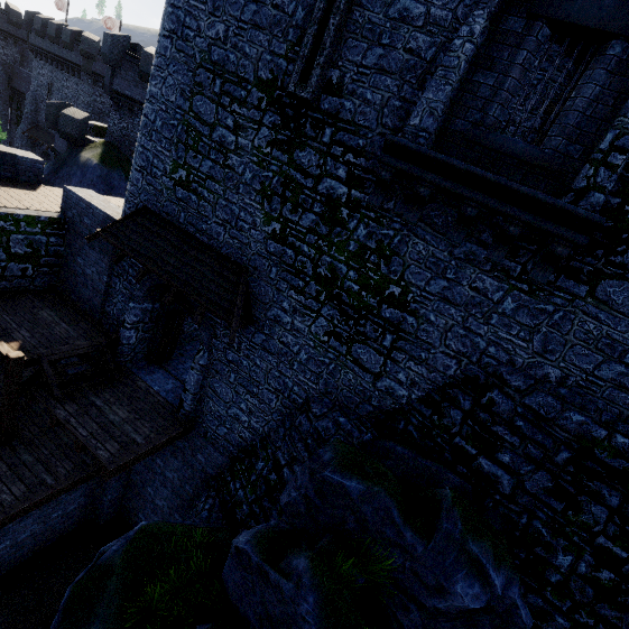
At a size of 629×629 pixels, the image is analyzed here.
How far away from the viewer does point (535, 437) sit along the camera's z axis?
700 centimetres

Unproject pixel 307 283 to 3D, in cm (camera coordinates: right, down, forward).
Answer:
(-17, -78, 921)

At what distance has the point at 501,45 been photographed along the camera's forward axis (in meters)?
7.13

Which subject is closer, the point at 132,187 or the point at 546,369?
the point at 546,369

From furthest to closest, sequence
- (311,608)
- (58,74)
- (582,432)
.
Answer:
(58,74) → (582,432) → (311,608)

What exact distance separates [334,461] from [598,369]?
533 cm

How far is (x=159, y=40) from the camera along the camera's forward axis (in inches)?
407

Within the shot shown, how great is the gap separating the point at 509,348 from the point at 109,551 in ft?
35.0

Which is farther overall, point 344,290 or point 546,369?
point 344,290

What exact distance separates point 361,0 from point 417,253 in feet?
17.6

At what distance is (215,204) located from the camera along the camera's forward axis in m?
10.2

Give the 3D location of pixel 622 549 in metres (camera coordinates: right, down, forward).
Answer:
(5.68, 4.34, 6.45)

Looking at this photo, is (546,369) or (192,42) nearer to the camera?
(546,369)

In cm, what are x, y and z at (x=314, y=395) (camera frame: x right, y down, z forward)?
(0, 219, 958)

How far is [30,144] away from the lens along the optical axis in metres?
44.0

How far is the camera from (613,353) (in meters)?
6.63

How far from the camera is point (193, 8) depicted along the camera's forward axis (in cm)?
961

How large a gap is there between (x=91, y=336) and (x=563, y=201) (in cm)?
1359

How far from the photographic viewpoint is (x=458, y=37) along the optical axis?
6934 mm

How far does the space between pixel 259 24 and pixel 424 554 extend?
11887 mm

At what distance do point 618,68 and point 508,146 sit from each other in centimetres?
191

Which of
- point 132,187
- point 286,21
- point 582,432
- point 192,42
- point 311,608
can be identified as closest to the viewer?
point 311,608

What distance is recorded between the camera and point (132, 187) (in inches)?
452
